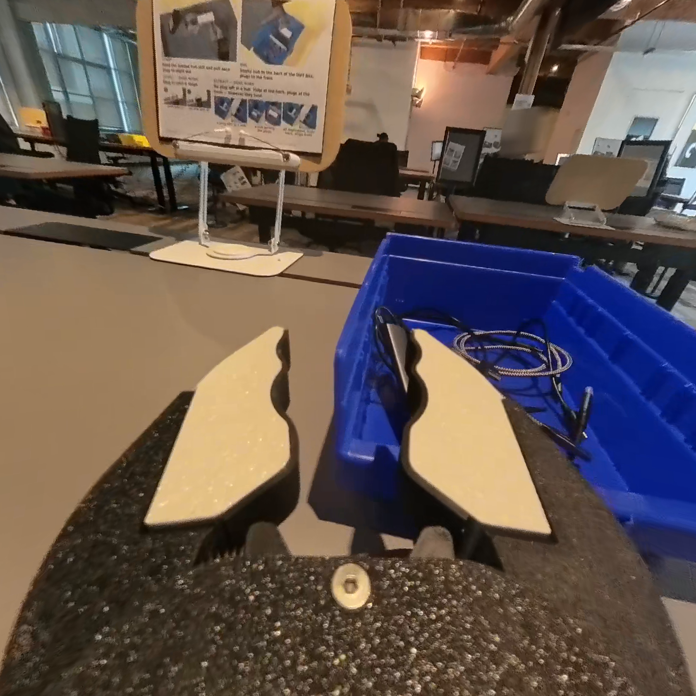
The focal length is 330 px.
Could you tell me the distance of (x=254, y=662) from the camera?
41mm

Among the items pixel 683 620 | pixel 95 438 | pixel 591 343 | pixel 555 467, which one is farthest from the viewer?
pixel 591 343

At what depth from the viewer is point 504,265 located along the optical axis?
14.97 inches

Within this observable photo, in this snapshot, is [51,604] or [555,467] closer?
[51,604]

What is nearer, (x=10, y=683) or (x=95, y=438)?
(x=10, y=683)

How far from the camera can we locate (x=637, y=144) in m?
1.917

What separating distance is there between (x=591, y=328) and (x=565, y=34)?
21.486ft

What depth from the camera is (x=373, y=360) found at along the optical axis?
275 mm

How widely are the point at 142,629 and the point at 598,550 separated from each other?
0.233 ft

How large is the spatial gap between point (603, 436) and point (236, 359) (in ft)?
0.936

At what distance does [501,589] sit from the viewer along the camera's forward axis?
48 millimetres

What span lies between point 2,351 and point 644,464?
520 mm

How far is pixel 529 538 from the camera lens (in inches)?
2.29

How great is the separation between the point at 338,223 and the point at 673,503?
1989 millimetres

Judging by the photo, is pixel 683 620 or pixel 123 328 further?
pixel 123 328

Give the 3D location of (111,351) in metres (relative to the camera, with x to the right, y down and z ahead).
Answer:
(-0.224, 0.003, 0.316)

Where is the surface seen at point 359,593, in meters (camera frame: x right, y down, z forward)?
(0.002, 0.036, 0.049)

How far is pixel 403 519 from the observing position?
7.70 inches

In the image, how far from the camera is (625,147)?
193.4 centimetres

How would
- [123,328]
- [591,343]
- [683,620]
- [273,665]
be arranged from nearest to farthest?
[273,665]
[683,620]
[591,343]
[123,328]

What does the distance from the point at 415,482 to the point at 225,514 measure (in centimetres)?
3.7

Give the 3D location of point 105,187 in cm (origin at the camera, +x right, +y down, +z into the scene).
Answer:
(-192.8, -127.9, 266.3)

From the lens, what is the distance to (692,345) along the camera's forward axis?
211 mm
